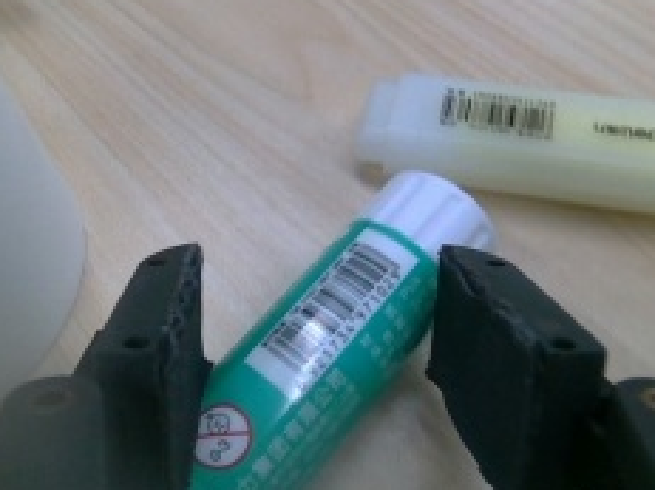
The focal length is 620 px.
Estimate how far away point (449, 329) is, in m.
0.091
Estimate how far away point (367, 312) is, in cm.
10.0
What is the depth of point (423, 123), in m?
0.134
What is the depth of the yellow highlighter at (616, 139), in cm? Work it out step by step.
Actual size ≈ 2.3 cm
Endpoints: (609, 208), (621, 101)
Size in pixels = √((621 − 609)² + (208 − 101)²) = 108 px
Distance = focal length × actual size ÷ size in pixels = 620 × 2.3 ÷ 108 = 13.2 cm
